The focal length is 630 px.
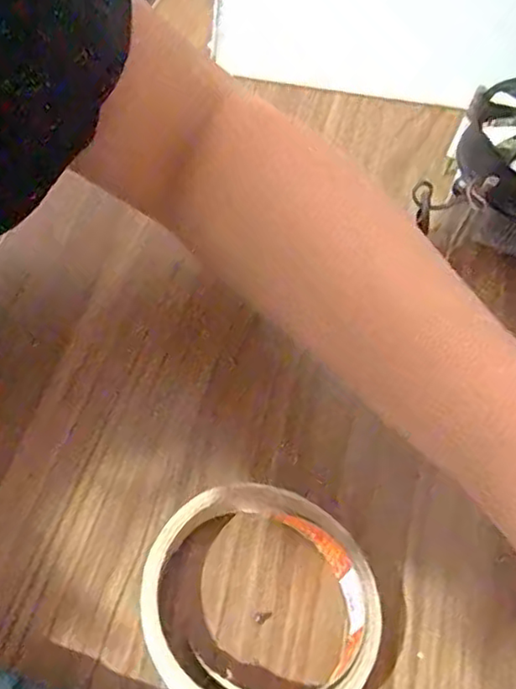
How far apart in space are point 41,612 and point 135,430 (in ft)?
0.28

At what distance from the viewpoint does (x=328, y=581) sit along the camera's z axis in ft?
0.84

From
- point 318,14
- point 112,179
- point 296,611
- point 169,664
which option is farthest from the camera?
point 318,14

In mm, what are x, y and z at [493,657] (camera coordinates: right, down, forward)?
(92, 123, 246)

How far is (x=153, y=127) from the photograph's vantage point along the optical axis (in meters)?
0.27

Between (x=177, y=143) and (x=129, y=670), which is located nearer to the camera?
(x=129, y=670)

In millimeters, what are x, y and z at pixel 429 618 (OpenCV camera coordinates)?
(68, 110, 251)

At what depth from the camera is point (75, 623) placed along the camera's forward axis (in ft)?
0.77

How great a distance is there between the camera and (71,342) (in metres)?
0.31

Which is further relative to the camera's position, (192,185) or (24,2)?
(192,185)

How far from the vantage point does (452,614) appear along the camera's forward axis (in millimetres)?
251

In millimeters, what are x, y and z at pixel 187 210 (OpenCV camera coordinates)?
(-31, -58, 277)

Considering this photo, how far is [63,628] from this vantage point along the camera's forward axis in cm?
23.4

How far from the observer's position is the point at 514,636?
0.25m

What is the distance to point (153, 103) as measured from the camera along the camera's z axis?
0.27 m

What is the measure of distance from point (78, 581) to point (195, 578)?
0.05 m

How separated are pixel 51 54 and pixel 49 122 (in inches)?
0.96

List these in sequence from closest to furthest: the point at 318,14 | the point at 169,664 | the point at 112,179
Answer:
the point at 169,664
the point at 112,179
the point at 318,14

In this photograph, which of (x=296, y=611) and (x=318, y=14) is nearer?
(x=296, y=611)

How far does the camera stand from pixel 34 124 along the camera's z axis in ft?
0.80

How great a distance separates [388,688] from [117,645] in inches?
4.12

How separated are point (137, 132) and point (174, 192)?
0.097 feet

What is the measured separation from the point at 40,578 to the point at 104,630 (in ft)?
0.11
